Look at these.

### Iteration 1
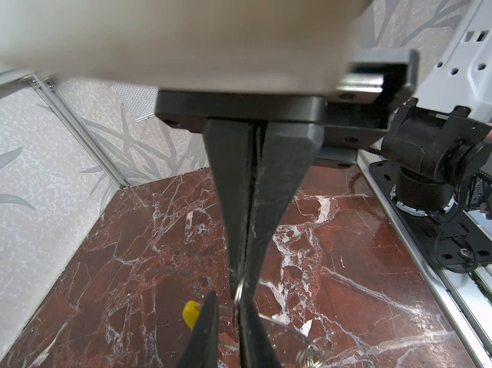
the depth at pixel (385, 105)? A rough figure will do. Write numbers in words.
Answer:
Three inches
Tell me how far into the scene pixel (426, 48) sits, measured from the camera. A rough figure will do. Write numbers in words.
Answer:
Twenty inches

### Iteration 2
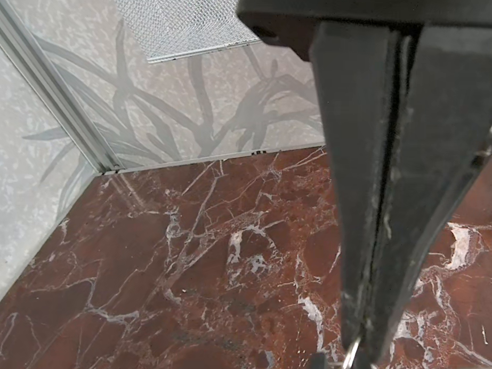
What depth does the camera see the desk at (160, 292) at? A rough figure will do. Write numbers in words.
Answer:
Twenty inches
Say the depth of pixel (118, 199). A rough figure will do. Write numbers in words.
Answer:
Twenty-seven inches
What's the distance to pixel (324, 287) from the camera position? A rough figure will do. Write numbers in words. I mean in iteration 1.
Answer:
Twelve inches

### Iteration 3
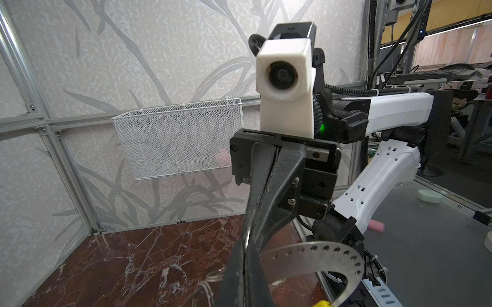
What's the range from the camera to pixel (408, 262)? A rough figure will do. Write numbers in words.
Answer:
Sixteen inches
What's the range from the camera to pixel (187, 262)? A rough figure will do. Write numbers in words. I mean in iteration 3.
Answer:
Eighteen inches

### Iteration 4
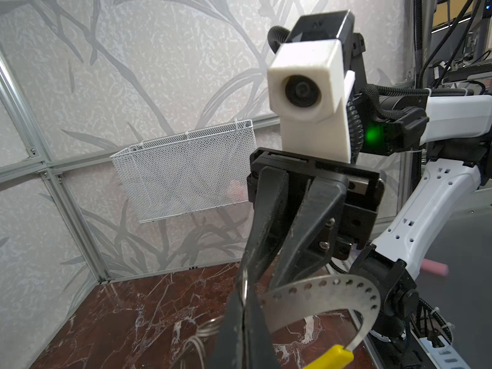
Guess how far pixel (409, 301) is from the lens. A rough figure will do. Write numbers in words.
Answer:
Twelve inches
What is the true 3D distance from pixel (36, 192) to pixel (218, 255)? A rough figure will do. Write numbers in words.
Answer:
Twenty-two inches
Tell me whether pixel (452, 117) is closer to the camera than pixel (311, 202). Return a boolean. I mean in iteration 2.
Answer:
True
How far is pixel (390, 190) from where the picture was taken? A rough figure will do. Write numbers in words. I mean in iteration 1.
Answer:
Fifteen inches
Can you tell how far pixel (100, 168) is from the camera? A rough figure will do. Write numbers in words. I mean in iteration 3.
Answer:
Twenty-four inches
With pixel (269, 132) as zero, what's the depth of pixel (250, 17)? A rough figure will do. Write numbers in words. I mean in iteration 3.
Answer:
Thirteen inches
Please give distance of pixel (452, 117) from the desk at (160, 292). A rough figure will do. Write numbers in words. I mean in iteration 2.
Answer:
Nineteen inches
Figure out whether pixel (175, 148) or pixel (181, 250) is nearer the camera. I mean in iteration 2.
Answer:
Pixel (181, 250)
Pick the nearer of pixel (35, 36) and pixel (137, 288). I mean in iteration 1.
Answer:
Pixel (35, 36)
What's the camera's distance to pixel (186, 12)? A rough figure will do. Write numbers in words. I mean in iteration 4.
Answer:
Twenty inches
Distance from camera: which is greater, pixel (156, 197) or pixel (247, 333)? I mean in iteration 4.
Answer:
Pixel (156, 197)
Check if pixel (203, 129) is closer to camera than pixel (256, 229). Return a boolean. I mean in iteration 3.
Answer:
False
